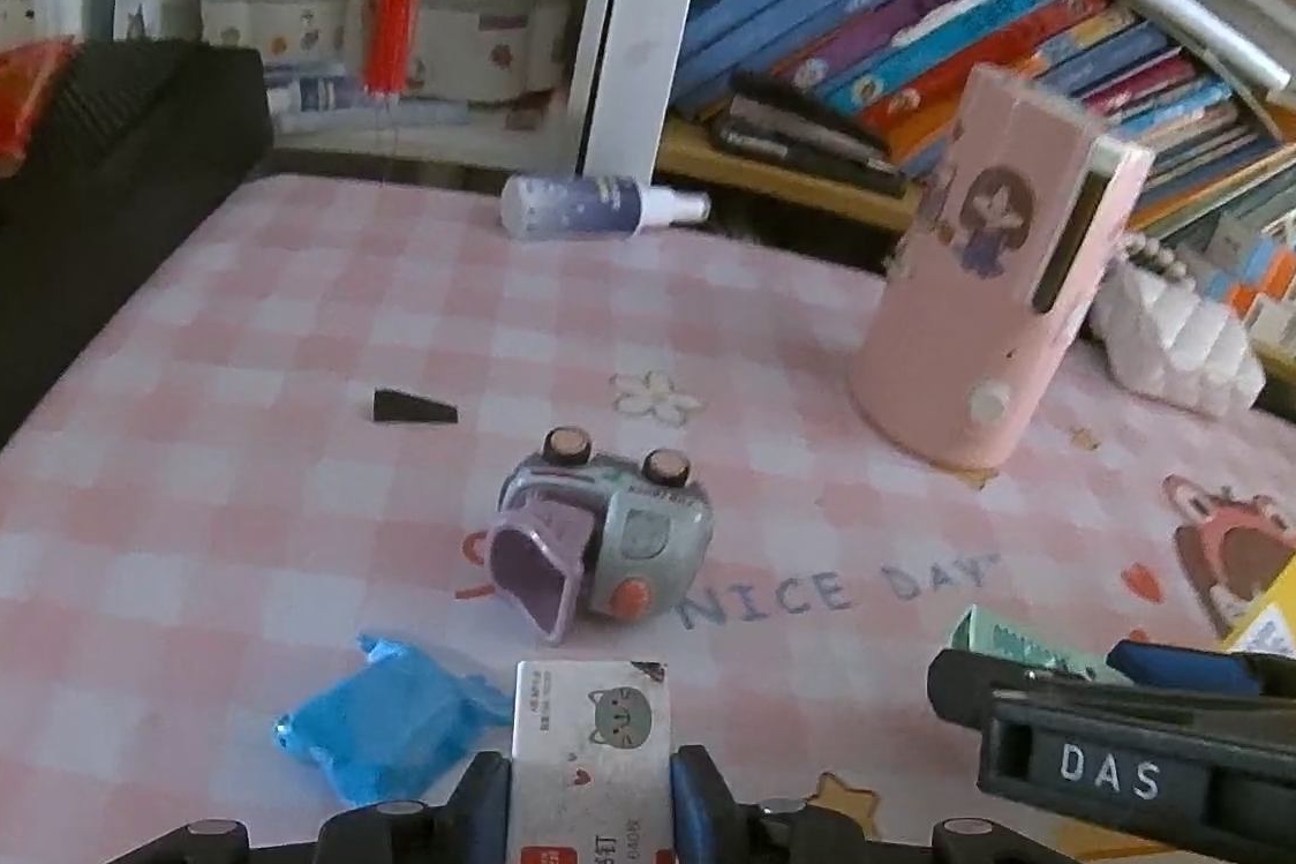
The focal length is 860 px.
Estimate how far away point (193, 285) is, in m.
0.35
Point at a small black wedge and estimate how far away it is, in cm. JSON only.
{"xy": [412, 407], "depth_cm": 30.5}
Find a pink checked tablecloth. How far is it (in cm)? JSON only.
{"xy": [227, 459], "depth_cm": 27.8}
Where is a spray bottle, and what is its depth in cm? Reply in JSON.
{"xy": [585, 208], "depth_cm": 42.3}
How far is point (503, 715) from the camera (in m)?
0.22
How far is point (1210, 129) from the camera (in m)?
0.46
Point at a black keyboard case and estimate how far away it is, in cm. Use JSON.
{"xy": [77, 228], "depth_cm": 30.7}
